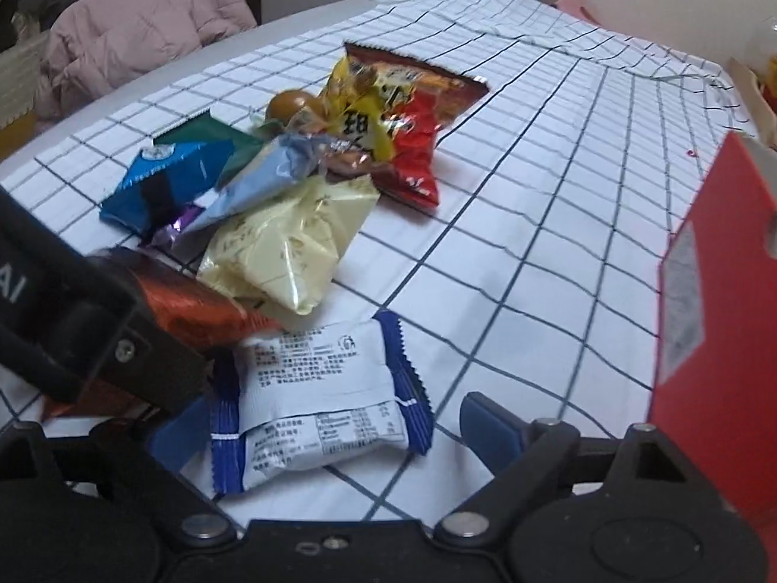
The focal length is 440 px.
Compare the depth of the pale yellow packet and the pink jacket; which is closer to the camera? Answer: The pale yellow packet.
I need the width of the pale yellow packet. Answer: Roughly 0.044 m.
